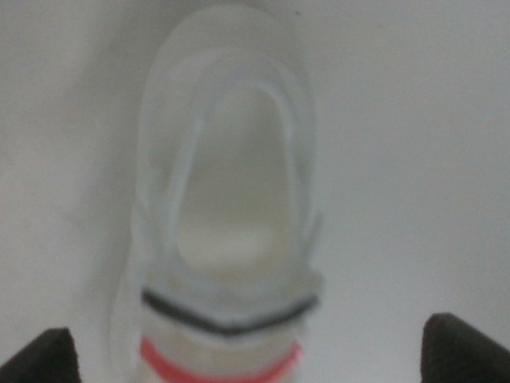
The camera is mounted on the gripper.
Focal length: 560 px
horizontal and vertical gripper correction for the shoe near column 227, row 232: left 7 mm, up 15 mm
measured depth of the shoe near column 227, row 232: 145 mm
